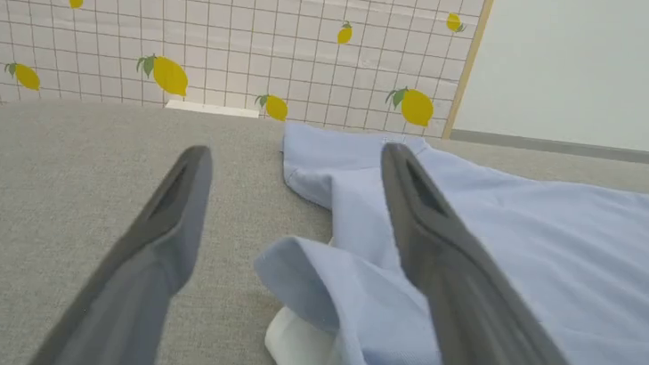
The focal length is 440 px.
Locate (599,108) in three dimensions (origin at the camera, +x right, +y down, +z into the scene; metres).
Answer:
(0.781, -0.215, 1.286)

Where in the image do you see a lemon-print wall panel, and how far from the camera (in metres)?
(191, 2), 0.878 metres

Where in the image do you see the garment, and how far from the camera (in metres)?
(602, 287), 0.349 metres

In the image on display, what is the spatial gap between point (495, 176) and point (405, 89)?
2.036 ft

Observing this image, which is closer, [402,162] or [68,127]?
[402,162]

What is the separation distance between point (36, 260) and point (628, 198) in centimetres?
54.7

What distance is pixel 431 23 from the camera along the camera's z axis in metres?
0.951

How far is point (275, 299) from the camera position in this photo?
28.4cm

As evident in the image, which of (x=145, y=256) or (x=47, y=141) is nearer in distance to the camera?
(x=145, y=256)

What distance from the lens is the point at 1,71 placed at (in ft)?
3.058

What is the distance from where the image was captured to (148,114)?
0.469 meters

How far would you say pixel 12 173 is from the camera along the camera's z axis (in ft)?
1.136

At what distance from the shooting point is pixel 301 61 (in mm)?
974

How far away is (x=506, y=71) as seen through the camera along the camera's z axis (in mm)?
1194

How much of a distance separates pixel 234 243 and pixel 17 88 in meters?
0.964

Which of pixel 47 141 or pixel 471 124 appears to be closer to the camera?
pixel 47 141

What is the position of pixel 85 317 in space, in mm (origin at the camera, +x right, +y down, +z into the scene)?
(-35, 20, 63)

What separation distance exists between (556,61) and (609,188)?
32.58 inches

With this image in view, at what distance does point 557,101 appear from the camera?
1261 millimetres
